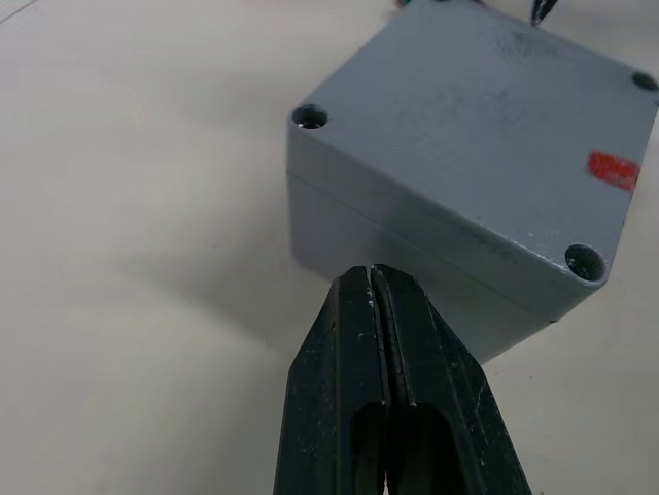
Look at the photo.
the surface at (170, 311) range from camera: 0.121 meters
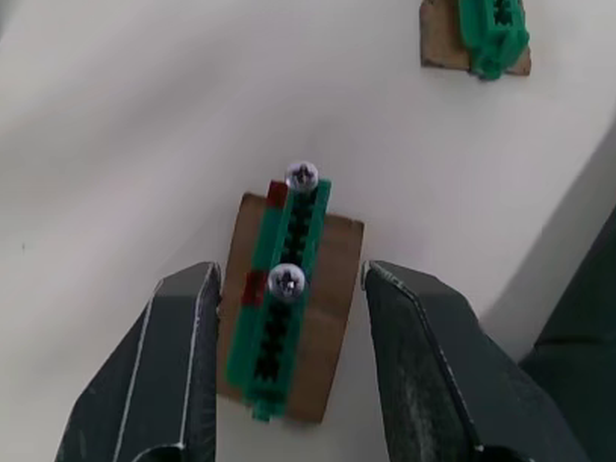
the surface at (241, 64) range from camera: 0.147 meters
